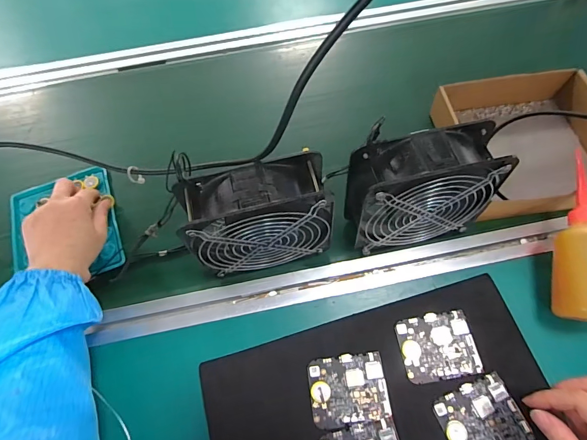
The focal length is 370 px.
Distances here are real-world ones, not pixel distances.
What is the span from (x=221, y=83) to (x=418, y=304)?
0.62 m

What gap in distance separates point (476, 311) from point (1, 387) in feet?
1.50

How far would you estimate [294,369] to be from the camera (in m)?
0.40

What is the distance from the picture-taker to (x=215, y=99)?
0.81 metres

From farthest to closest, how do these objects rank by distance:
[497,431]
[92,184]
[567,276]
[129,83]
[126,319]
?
[129,83] > [92,184] > [126,319] > [567,276] > [497,431]

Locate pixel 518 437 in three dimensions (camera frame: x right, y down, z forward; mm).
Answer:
(220, 212, 357)

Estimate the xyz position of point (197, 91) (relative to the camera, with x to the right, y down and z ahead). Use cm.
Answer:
(-20.7, -27.7, 79.0)

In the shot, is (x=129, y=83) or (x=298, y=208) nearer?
(x=298, y=208)

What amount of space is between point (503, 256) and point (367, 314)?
18.6cm

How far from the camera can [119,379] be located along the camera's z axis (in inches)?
15.91

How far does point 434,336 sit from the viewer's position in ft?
1.32

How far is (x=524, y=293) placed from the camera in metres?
0.42

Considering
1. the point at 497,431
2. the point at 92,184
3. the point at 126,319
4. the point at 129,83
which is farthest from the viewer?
the point at 129,83

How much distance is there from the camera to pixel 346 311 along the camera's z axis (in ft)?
1.39

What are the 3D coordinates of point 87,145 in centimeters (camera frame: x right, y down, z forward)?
(-39.8, -14.5, 71.2)

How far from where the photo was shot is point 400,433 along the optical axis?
36.5 cm

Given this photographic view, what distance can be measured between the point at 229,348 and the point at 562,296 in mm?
370

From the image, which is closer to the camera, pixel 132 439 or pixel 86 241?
pixel 132 439

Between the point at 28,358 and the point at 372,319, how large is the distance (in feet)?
1.10

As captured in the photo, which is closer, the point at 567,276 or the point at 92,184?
the point at 567,276

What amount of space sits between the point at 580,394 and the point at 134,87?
79.8 cm

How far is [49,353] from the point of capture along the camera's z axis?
0.33 meters

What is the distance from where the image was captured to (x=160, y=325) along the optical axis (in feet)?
1.43
